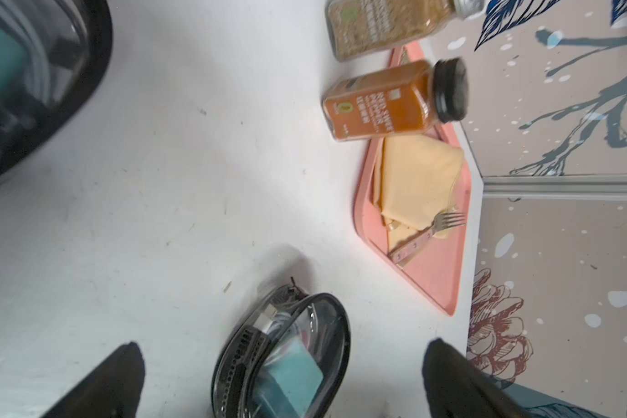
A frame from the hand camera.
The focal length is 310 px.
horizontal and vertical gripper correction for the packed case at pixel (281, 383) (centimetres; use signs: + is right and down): -0.1, +10.4
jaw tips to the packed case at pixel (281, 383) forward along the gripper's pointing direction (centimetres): 5.7
